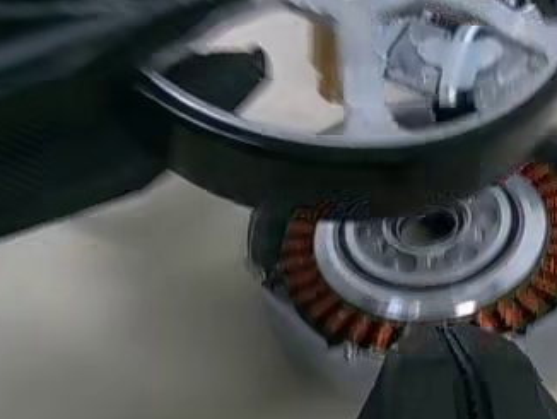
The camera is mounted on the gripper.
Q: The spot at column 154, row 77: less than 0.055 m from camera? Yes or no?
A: no
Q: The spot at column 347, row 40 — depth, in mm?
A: 101 mm
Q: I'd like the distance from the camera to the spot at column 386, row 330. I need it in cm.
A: 14.8 cm
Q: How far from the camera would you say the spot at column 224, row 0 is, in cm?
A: 9.5 cm
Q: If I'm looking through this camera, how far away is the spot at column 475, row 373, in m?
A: 0.073 m
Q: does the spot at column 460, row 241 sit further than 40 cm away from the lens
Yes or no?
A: no
